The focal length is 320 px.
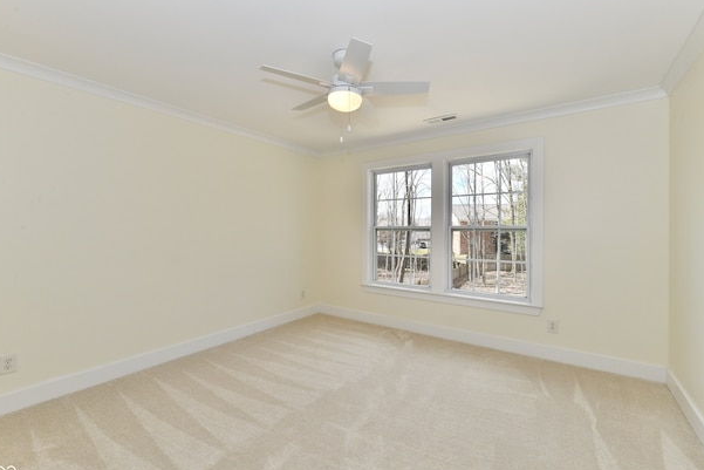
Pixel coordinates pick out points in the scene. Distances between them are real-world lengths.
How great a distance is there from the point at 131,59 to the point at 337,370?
2.86 m

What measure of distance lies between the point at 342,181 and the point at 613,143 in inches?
119

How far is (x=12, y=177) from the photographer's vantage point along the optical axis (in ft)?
7.34

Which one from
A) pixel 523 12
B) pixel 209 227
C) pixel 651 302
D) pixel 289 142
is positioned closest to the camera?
pixel 523 12

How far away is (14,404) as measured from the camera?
2.22 m

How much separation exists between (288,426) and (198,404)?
735mm

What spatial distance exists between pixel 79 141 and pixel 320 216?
2833 millimetres

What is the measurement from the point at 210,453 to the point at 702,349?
9.93 ft

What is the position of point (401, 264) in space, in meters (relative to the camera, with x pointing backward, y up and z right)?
(-4.20, -0.39, 0.66)

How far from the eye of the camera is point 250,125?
355 cm

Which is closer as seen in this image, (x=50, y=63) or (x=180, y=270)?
(x=50, y=63)

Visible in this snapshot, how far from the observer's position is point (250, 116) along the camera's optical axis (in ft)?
10.7

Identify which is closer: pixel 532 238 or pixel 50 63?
pixel 50 63

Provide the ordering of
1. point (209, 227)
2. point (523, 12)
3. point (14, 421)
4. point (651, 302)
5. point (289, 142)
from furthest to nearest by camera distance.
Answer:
point (289, 142) → point (209, 227) → point (651, 302) → point (14, 421) → point (523, 12)

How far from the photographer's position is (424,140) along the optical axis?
12.5 feet

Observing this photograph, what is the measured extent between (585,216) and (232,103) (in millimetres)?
3400

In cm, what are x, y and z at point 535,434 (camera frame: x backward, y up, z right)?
(-193, -124, 115)

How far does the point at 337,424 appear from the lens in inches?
80.5

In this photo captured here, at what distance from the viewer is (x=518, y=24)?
177 cm

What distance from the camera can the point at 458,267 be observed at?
12.2 feet

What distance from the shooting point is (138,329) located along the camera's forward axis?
2.88 meters

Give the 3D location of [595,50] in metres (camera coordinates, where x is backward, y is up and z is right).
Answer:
(-2.02, 1.19, 1.58)

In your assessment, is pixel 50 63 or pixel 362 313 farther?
pixel 362 313
